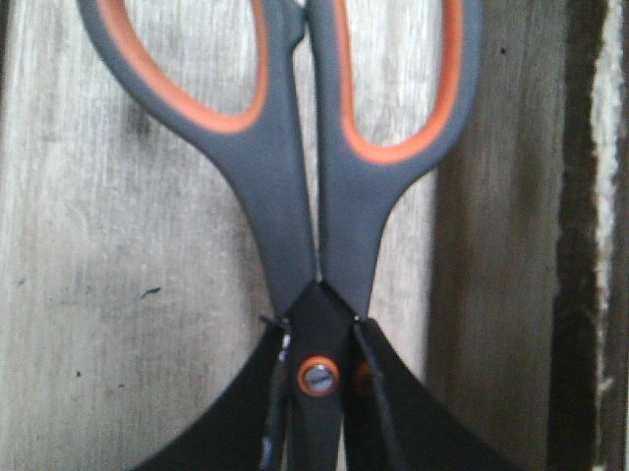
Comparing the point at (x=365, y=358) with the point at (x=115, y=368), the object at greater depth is the point at (x=115, y=368).
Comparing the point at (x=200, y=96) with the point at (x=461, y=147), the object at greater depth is the point at (x=461, y=147).
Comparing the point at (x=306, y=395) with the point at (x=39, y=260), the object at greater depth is the point at (x=39, y=260).
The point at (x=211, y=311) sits 15.8 centimeters from the camera.
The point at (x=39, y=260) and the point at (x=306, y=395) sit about 9.1 centimeters from each other.
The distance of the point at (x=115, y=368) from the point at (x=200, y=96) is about 9.0 centimeters.
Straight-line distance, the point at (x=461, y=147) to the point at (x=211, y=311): 11.1 centimeters.
